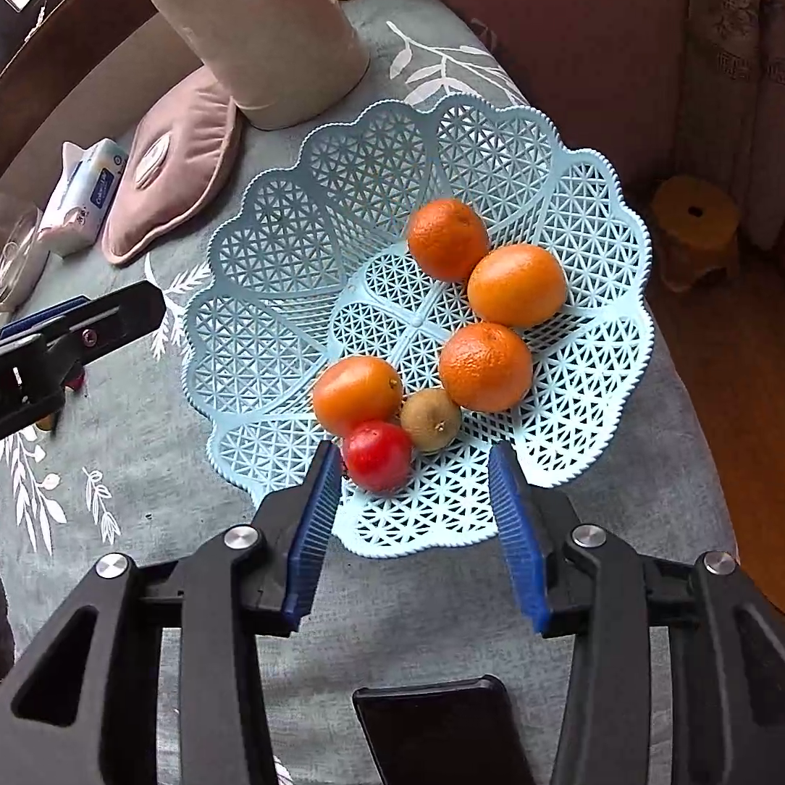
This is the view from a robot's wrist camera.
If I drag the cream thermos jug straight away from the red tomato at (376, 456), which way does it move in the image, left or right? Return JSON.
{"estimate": "left"}

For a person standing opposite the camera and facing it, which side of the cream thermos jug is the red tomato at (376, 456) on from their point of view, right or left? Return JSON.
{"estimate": "left"}

